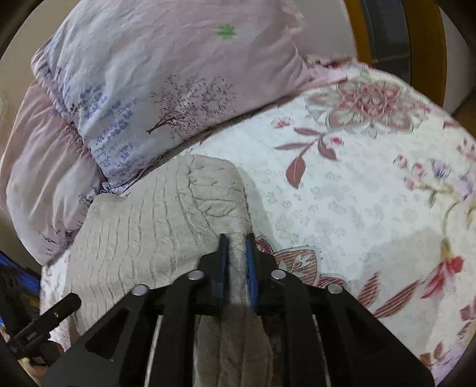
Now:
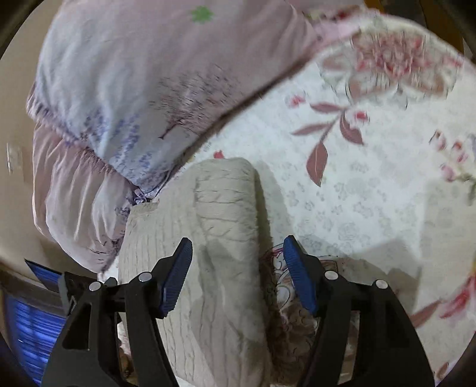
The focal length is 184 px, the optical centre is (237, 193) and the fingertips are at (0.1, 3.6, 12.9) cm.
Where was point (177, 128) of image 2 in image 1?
[166, 127]
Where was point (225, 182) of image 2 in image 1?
[220, 172]
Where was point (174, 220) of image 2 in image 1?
[158, 202]
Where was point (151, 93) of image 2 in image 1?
[156, 85]
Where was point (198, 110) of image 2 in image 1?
[191, 114]
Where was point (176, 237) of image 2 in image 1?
[160, 218]
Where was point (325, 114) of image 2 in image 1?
[306, 136]
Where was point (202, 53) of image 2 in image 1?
[214, 64]
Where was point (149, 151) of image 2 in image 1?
[132, 142]
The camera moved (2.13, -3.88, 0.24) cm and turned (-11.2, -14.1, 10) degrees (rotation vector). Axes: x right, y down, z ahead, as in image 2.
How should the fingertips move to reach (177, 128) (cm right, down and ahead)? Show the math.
Match in image 1: (166, 127)
Lens distortion: large, but it has little effect on this depth
Without the rotation = (166, 127) rotated by (11.2, 14.1, -10) degrees = (197, 100)
Parallax in y = 100 - 128 = -28 px
Pixels from centre = 100 - 193 = -93 px
Depth = (focal length * move down - pixels from centre * move ahead) / parallax = (184 * (-3.88) - (-93) * 0.24) / (-28) = (-713.92 - (-22.32)) / (-28) = -691.6 / (-28) = 24.7 cm
Right of the camera: about -8.7 cm
Down from the camera: about -9.5 cm
Offset = (right, down, depth) - fingertips = (-8.7, -9.5, 24.7) - (0.1, 3.6, 12.9) = (-8.8, -13.1, 11.8) cm
If I closed now, would that point be between the fingertips? no
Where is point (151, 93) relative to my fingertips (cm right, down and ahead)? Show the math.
Match in image 1: (156, 85)
Lens distortion: large, but it has little effect on this depth
Without the rotation = (156, 85) rotated by (11.2, 14.1, -10) degrees = (178, 57)
Parallax in y = 57 - 93 = -36 px
Pixels from centre = 57 - 193 = -136 px
Depth = (focal length * move down - pixels from centre * move ahead) / parallax = (184 * (-3.88) - (-136) * 0.24) / (-36) = (-713.92 - (-32.64)) / (-36) = -681.28 / (-36) = 18.9 cm
Right of the camera: about -10.8 cm
Down from the camera: about -12.7 cm
Offset = (right, down, depth) - fingertips = (-10.8, -12.7, 18.9) - (0.1, 3.6, 12.9) = (-10.9, -16.3, 6.0) cm
If I closed now, would that point be between the fingertips? no
